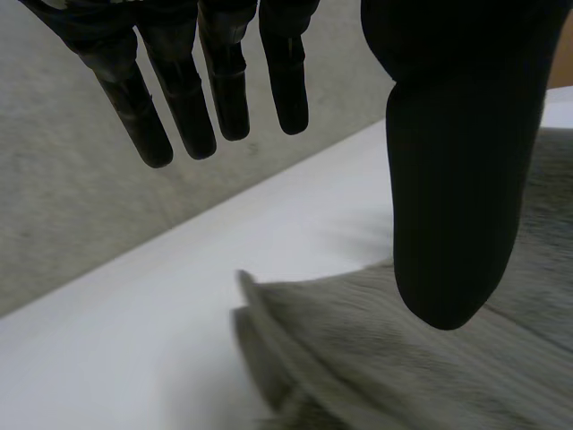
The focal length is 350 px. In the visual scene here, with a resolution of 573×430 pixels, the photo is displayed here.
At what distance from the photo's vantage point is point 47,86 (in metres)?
0.534

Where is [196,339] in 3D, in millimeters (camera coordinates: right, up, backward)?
(-84, -112, -323)

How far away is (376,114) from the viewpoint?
902 mm

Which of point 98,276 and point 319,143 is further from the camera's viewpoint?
point 319,143

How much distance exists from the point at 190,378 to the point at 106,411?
0.235ft

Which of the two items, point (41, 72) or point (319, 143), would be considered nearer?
point (41, 72)

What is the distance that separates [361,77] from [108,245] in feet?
2.221

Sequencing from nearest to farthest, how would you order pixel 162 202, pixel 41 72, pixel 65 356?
1. pixel 65 356
2. pixel 41 72
3. pixel 162 202

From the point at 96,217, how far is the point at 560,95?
79.9cm

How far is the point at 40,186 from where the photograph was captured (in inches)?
21.54

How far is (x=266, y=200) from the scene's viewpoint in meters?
0.623

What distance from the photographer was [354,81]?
0.850 metres

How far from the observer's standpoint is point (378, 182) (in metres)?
0.509

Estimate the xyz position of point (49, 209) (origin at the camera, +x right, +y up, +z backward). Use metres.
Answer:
(-0.380, 0.014, -0.558)

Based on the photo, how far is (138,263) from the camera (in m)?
0.553

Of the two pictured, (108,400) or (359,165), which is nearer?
(108,400)

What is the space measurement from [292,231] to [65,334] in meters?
0.302

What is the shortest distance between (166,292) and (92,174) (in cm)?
28.6

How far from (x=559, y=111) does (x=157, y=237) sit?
2.198 ft

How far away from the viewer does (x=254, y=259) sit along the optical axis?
428mm

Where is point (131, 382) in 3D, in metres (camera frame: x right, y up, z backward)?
(-0.134, -0.141, -0.299)

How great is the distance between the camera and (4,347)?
0.442 meters

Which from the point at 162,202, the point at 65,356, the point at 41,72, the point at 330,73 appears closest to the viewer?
the point at 65,356
